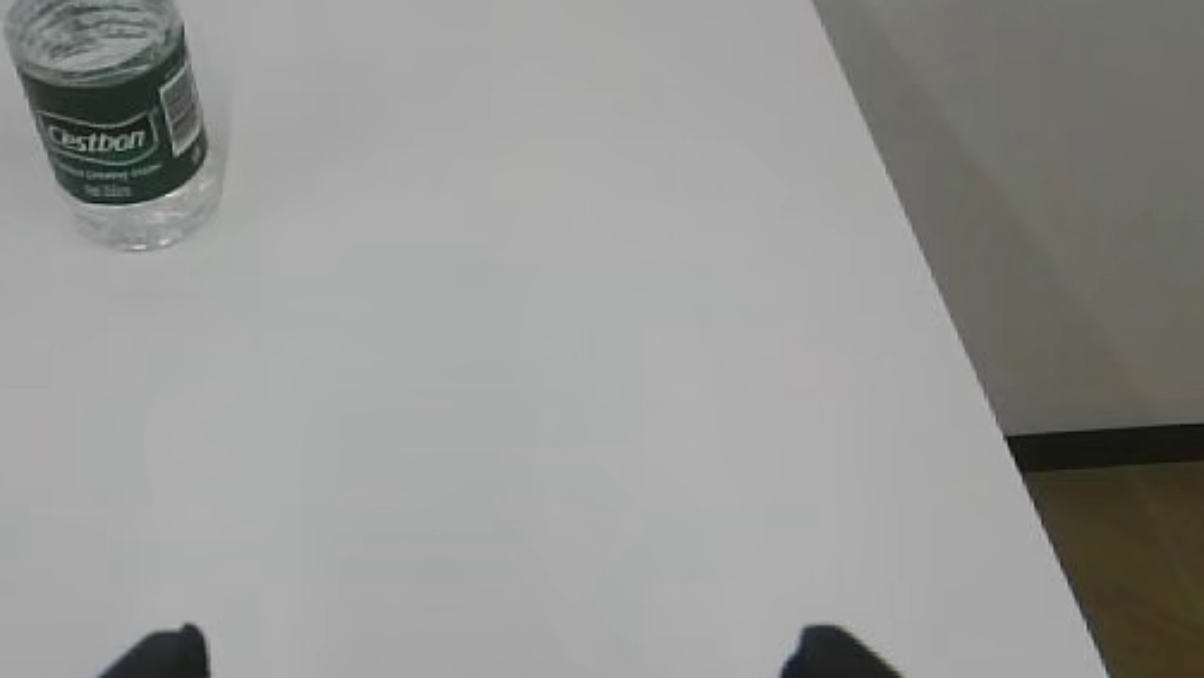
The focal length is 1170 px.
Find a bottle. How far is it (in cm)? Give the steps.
Pixel: (108, 94)
Edge pixels: (21, 84), (186, 41)
Span in the image = sqrt((186 - 21)^2 + (84 - 41)^2) = 171 px
Real span ≈ 5.8 cm
Depth = focal length * real span / span in the image = 1170 * 5.8 / 171 = 39.7 cm
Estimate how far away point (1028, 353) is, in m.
1.148
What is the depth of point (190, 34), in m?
0.548
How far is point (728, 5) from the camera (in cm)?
57.6
